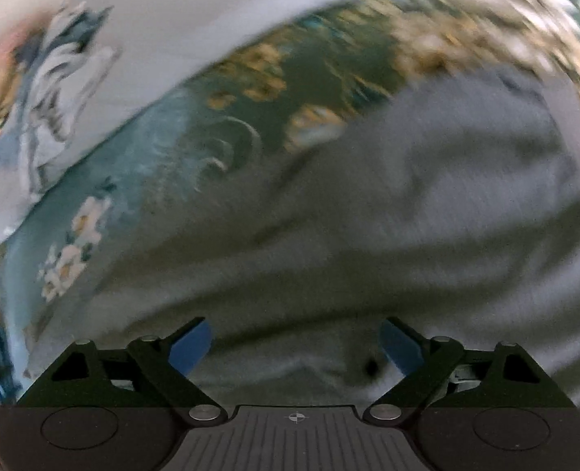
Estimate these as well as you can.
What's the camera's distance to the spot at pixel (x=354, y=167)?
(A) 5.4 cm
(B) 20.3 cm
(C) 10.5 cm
(B) 20.3 cm
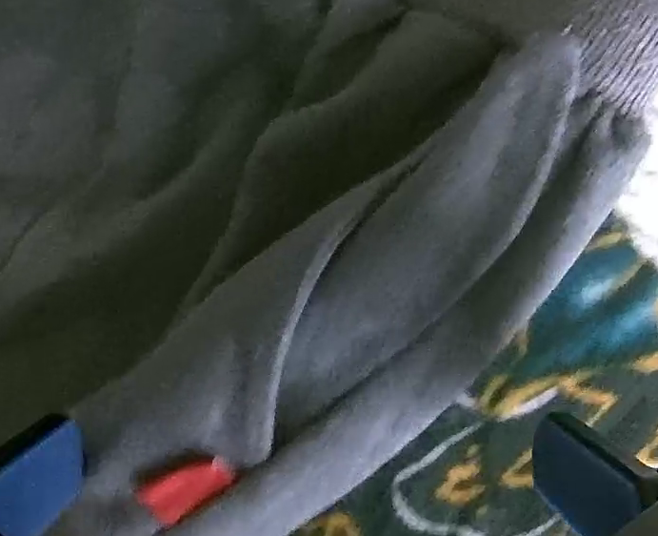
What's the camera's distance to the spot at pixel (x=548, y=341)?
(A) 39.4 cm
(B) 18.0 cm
(B) 18.0 cm
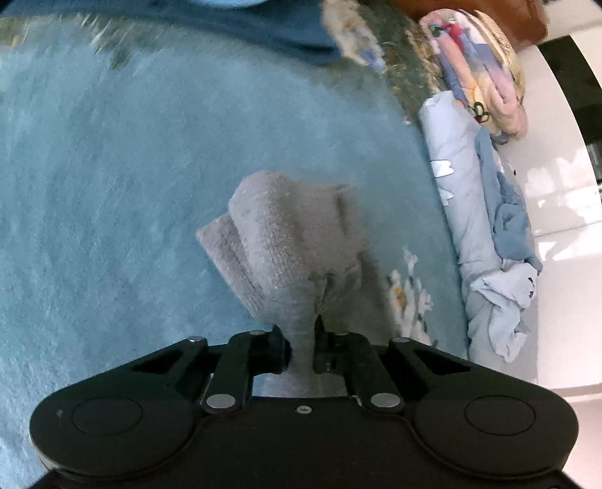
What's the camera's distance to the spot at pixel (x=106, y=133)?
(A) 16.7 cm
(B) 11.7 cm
(B) 11.7 cm
